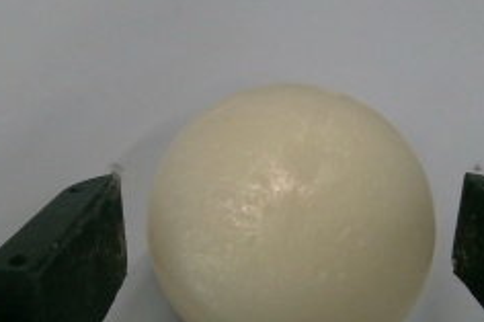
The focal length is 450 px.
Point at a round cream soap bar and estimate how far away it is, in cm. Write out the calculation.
Position in the image: (290, 218)
Opposite edges: (148, 227), (433, 227)
Size in the image = 433 - 148 = 285 px
Actual size ≈ 6.3 cm
Distance from the camera = focal length * actual size / size in the image = 450 * 6.3 / 285 = 9.9 cm
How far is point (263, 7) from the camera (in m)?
0.160
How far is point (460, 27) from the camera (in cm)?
16.0
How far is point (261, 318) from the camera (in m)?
0.089
